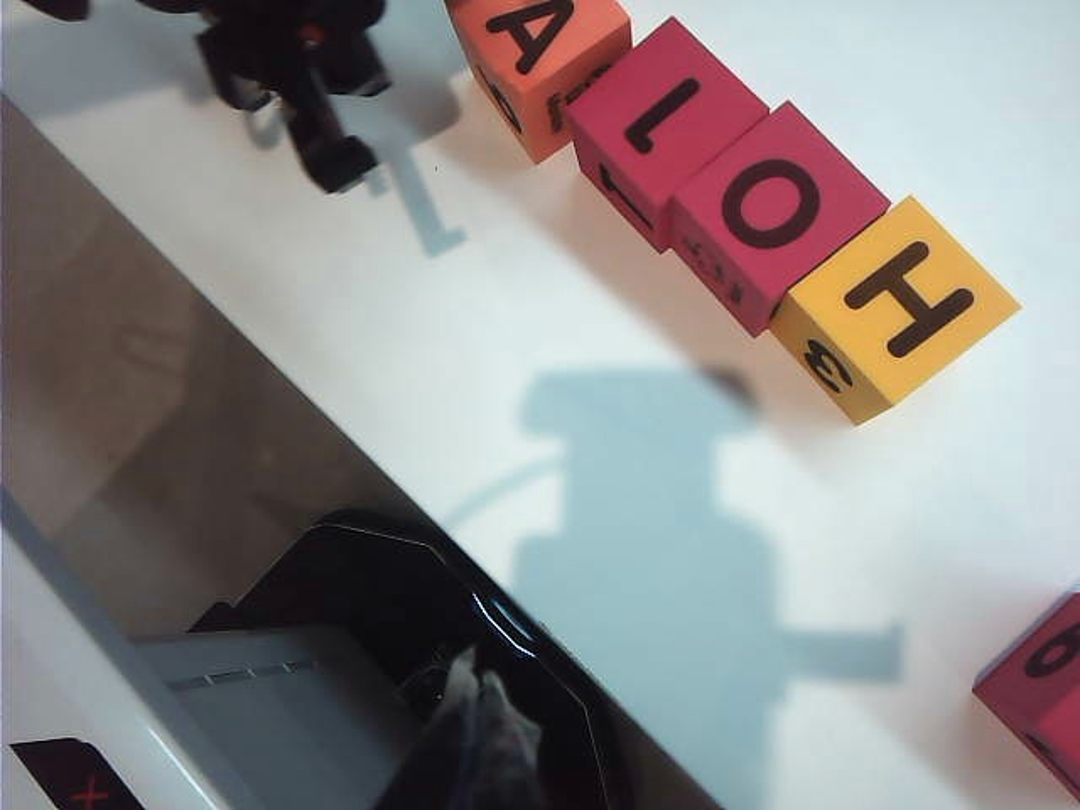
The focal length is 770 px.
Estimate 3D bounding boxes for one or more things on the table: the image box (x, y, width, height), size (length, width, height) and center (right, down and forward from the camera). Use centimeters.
yellow letter block: [770, 197, 249, 227], [5.3, 4.8, 5.2], [11.6, -2.8, 26.6] cm
red letter block: [672, 103, 217, 233], [5.3, 4.9, 5.3], [8.1, -6.2, 27.6] cm
red letter block: [569, 19, 199, 232], [5.4, 5.0, 5.2], [4.6, -9.5, 28.7] cm

